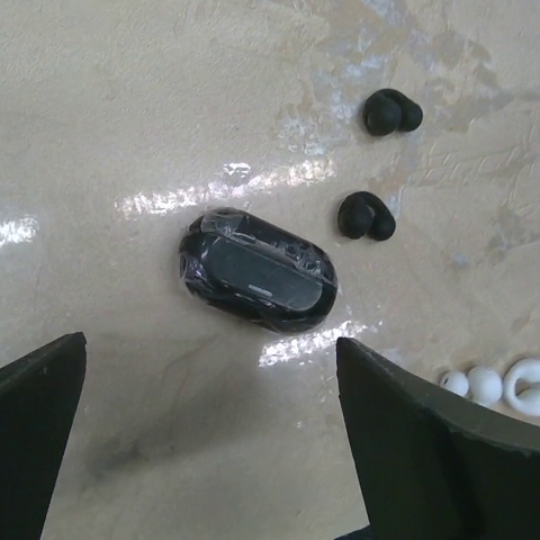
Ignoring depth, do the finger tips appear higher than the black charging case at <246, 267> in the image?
no
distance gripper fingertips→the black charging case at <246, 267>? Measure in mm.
35
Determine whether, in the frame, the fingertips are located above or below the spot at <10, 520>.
above
